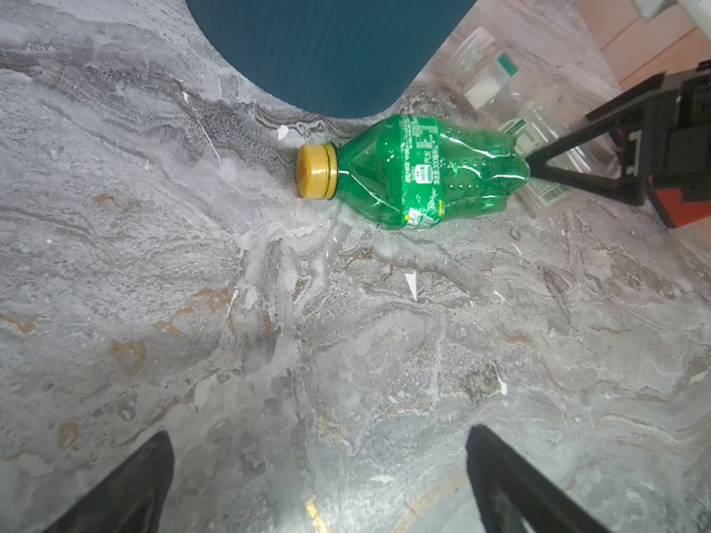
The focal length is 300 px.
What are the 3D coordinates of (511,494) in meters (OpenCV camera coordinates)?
(0.038, 0.052, 0.077)

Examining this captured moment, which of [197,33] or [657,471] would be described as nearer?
[197,33]

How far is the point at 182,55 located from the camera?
0.605ft

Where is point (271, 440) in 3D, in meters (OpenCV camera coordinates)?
(-0.042, 0.079, 0.140)

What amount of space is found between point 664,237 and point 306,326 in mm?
505

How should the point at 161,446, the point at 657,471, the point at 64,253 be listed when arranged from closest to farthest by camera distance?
the point at 161,446 < the point at 64,253 < the point at 657,471

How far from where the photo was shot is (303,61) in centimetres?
18.4

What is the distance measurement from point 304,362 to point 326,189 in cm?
9.4

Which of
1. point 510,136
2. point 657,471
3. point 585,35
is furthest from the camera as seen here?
point 585,35

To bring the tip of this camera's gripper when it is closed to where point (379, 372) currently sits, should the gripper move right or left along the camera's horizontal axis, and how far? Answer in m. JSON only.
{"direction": "right", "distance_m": 0.025}

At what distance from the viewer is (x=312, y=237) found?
7.35 inches

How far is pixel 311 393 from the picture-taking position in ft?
0.513

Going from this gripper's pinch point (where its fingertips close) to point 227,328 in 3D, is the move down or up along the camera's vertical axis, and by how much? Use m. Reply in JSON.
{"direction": "up", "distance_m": 0.023}

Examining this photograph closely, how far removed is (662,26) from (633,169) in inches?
21.75

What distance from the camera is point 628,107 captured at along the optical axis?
0.217 m

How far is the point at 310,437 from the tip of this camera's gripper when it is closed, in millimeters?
65

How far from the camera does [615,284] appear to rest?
34.0 centimetres

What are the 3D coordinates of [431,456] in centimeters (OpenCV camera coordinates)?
(4.3, 10.4, 17.8)

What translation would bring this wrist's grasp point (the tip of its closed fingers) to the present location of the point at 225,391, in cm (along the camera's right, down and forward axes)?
(-5.1, 0.4, 4.5)

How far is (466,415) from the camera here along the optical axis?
0.654 ft

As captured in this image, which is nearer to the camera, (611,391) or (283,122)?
(283,122)

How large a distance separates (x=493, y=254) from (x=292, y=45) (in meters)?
0.208

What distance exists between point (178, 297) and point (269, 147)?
0.107 metres

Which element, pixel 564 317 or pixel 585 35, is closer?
pixel 564 317

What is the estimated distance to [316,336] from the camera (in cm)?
16.8

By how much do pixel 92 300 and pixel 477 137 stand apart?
0.795ft

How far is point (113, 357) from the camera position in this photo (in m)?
0.119
